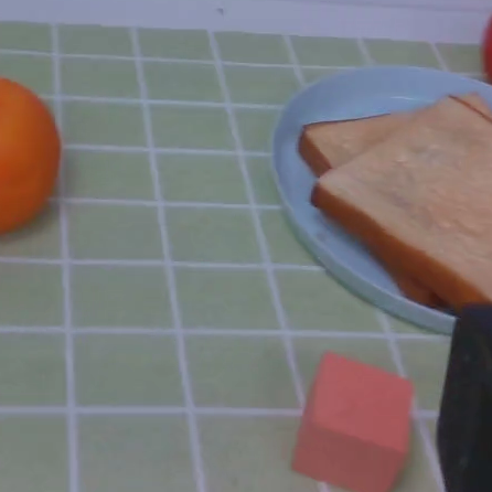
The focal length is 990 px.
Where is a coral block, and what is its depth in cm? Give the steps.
Pixel: (355, 424)
Opposite edges: (304, 410), (408, 443)
Span in the image = √((408 - 304)² + (443 - 410)²) = 109 px
Actual span ≈ 3.9 cm
Distance from the camera = focal length · actual span / span in the image = 990 · 3.9 / 109 = 35.4 cm
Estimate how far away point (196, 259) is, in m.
0.465
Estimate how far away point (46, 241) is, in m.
0.463
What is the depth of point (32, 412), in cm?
39.4
